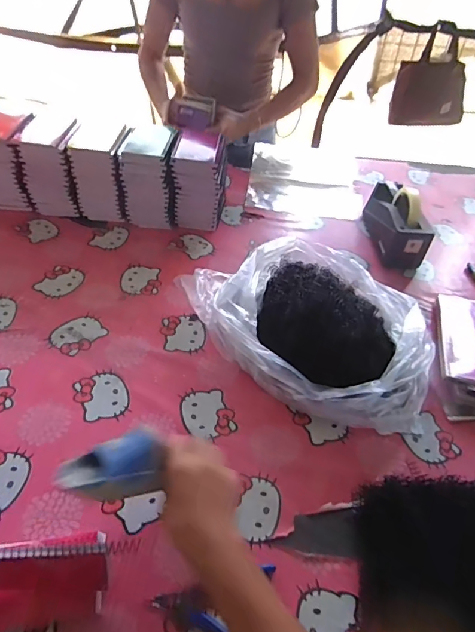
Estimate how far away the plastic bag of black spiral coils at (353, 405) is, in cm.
68.5
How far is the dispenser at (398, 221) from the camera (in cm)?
91.0
